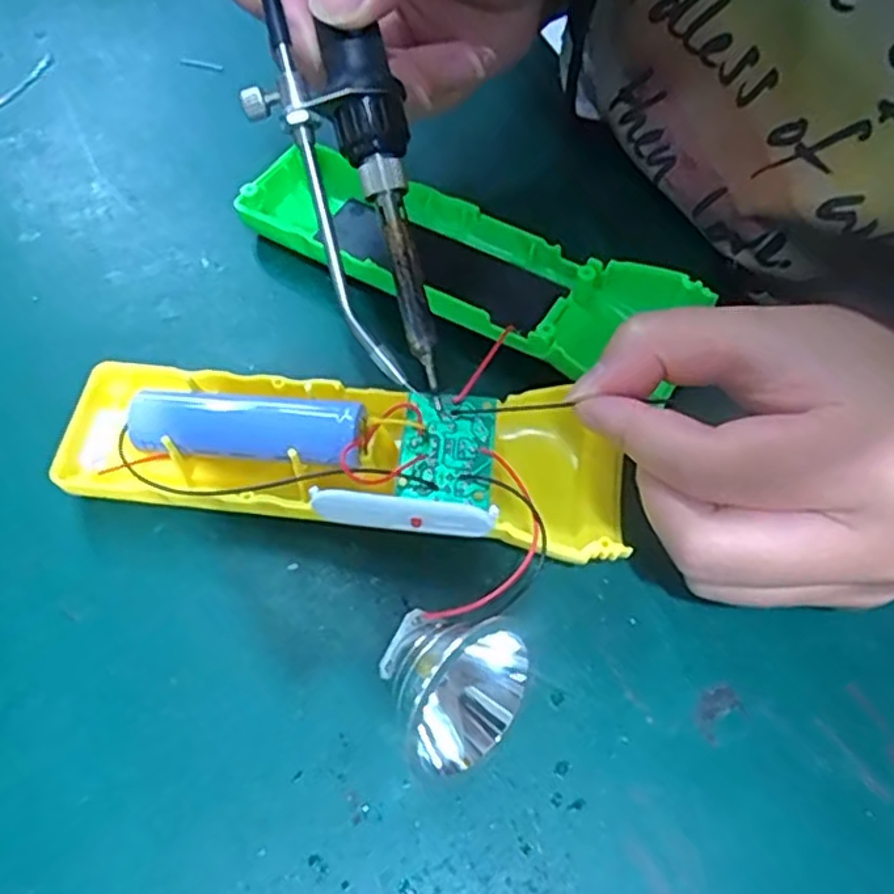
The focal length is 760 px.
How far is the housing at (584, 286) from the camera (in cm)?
26.4
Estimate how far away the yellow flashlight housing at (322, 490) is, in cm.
22.2
